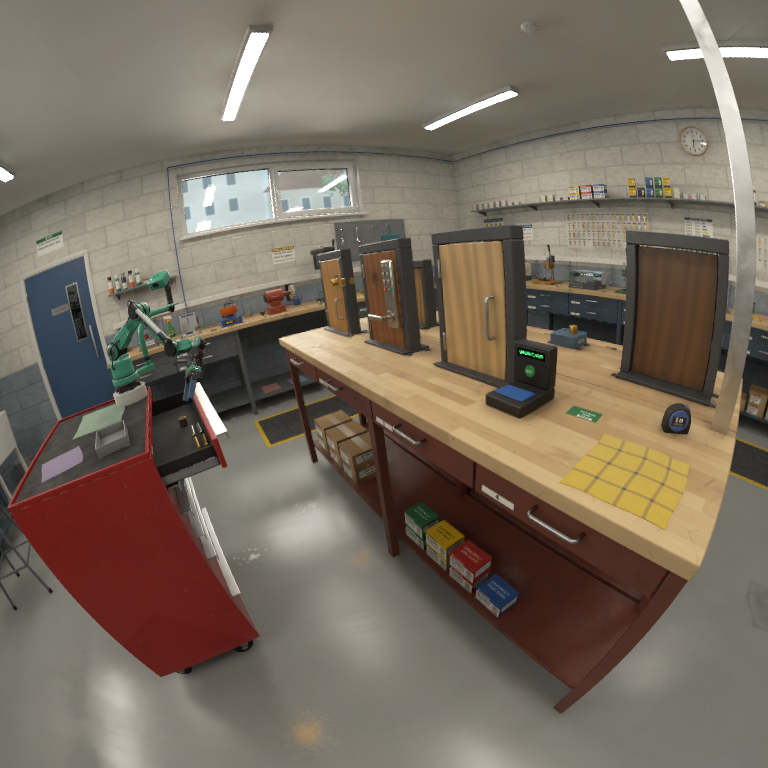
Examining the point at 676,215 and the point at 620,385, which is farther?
the point at 676,215

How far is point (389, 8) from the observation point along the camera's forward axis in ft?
3.36

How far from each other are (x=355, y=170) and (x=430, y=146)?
1.11 metres

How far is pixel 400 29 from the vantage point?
1239 mm

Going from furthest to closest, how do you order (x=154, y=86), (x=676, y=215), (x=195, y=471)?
(x=676, y=215)
(x=154, y=86)
(x=195, y=471)

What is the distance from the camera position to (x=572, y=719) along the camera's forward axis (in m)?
0.59

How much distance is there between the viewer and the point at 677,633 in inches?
27.95

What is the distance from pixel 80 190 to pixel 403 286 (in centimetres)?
361.6

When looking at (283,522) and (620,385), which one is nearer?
(620,385)

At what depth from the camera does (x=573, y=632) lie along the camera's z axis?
31.85 inches

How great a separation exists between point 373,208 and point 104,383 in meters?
3.75

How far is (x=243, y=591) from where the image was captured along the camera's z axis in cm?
129.5

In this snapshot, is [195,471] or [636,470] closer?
[636,470]

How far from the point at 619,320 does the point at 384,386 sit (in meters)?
2.66

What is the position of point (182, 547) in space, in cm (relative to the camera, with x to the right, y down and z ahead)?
(-55.5, 45.0, 74.7)

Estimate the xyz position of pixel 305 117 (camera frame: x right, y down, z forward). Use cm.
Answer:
(-73.6, -249.9, 244.6)

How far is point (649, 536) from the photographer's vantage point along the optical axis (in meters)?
0.37

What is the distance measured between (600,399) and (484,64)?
255.6cm

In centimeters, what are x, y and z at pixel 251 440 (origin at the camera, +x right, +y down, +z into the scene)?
(-111.9, 47.7, 269.7)

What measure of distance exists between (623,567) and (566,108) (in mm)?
3798

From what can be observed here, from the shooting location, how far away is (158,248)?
2738mm

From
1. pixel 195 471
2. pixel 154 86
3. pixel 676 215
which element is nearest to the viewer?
pixel 195 471

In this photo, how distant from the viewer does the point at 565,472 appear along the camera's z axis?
1.843ft
